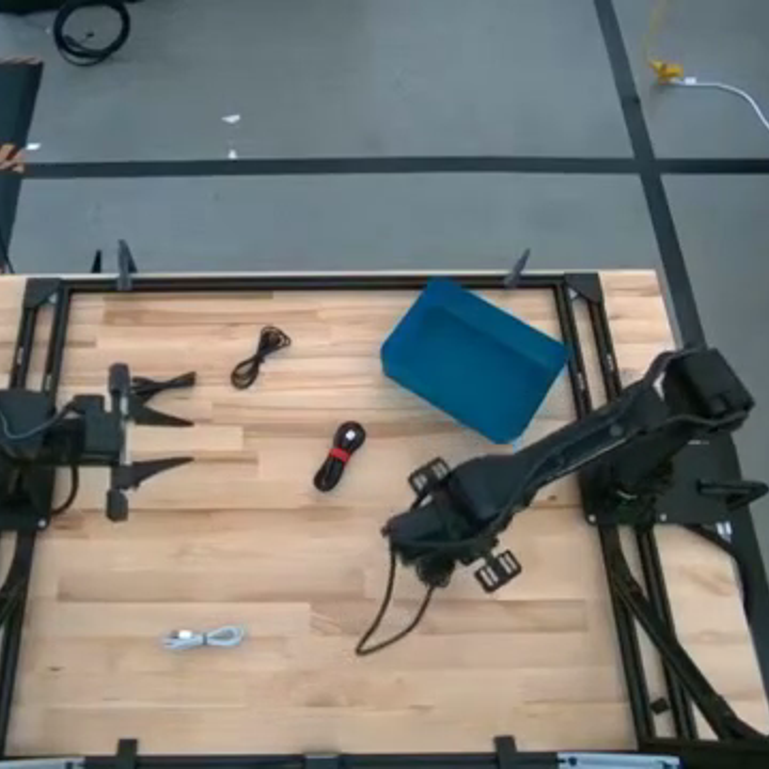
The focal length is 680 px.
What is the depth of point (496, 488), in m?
0.709
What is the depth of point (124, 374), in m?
0.785
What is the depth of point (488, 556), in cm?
86.9
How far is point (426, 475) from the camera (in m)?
0.905
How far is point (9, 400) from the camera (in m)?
0.693
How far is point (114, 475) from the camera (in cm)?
78.4
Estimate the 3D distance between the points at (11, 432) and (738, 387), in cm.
71.8
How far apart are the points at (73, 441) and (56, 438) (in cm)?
1.9
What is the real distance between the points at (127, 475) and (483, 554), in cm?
45.6
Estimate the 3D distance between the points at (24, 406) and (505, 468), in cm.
49.9
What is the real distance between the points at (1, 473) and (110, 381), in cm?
25.1
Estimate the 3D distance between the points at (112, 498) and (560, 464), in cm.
47.8
